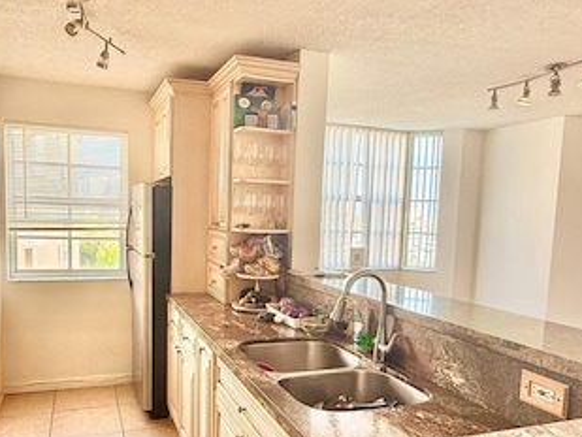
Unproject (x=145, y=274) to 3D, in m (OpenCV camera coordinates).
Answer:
(-0.98, 0.38, 3.24)

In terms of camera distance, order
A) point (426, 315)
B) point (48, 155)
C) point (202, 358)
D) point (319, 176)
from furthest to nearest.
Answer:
point (48, 155) > point (319, 176) > point (202, 358) > point (426, 315)

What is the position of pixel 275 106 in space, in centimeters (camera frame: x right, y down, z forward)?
(-11, -67, 312)

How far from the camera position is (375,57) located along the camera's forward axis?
10.4ft

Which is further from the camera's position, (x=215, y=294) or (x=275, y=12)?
(x=215, y=294)

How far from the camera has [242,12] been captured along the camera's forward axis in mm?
2438

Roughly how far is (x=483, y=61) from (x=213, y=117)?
1721 mm

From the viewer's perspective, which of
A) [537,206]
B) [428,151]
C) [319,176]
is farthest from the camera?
[428,151]

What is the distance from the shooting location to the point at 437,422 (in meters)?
1.37

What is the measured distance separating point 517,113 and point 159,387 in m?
3.95

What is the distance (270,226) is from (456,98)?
2138 millimetres

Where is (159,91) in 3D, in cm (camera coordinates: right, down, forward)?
(-96, -89, 361)

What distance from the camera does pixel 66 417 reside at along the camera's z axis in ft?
10.6

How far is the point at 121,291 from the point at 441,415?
306 centimetres

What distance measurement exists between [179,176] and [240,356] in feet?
5.54

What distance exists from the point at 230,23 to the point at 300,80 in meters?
0.58

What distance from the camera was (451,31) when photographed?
8.94ft

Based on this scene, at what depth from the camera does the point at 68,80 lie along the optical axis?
362 cm

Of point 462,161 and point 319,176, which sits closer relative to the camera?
point 319,176

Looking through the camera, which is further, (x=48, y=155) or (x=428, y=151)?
(x=428, y=151)

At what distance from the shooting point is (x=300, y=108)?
3.00m

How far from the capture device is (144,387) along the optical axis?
334 centimetres

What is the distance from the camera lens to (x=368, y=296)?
212cm
